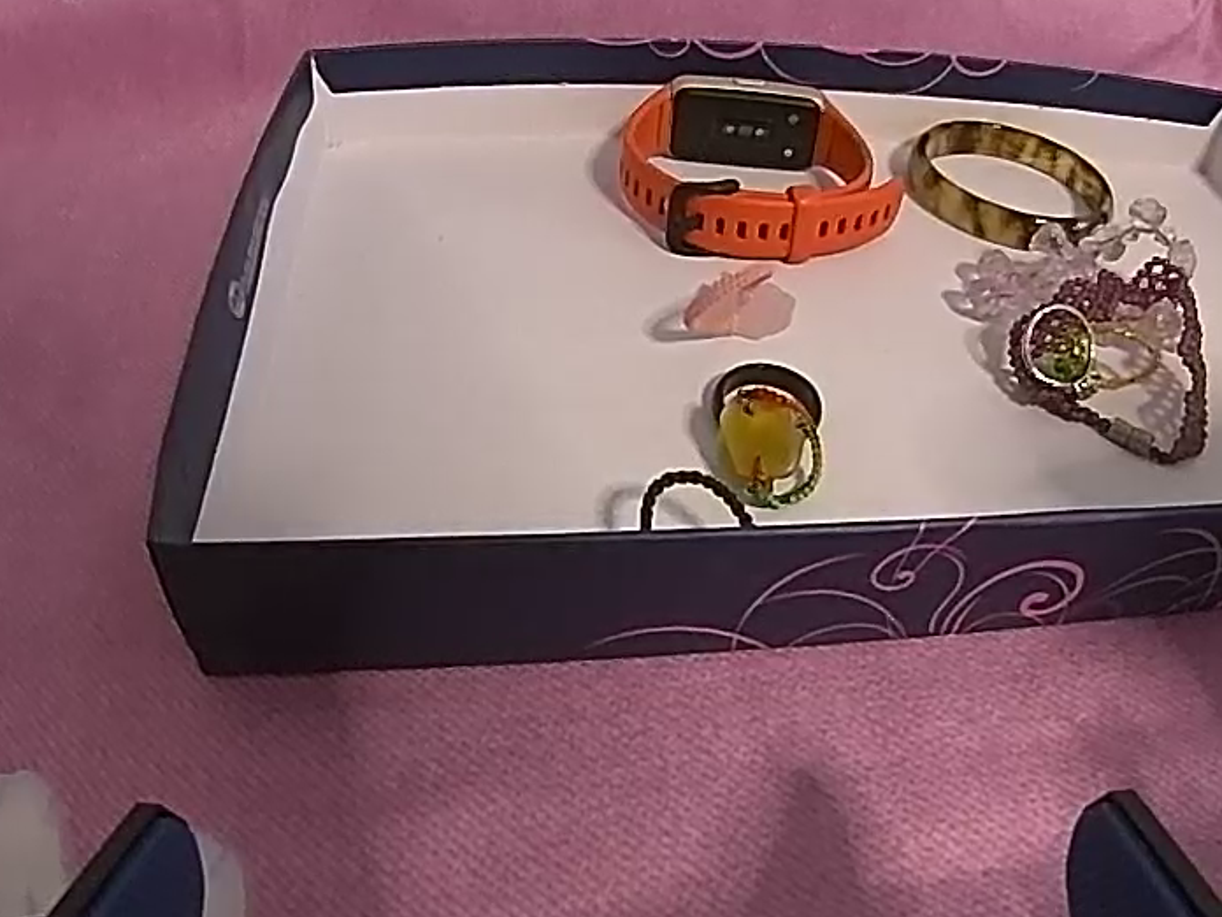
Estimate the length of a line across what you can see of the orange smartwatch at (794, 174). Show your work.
Real span ~ 7.0 cm
Edges: (619, 160), (901, 184)
Apparent span = sqrt((901 - 619)**2 + (184 - 160)**2) = 283 px
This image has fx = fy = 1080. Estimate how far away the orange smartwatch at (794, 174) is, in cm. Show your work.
Depth = focal length * real span / apparent span = 1080 * 7.0 / 283 = 26.7 cm
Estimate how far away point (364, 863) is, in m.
0.148
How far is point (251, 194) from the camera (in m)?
0.219
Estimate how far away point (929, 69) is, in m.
0.295
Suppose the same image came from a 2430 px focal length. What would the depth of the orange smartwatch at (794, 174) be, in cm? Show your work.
Depth = focal length * real span / apparent span = 2430 * 7.0 / 283 = 60.1 cm
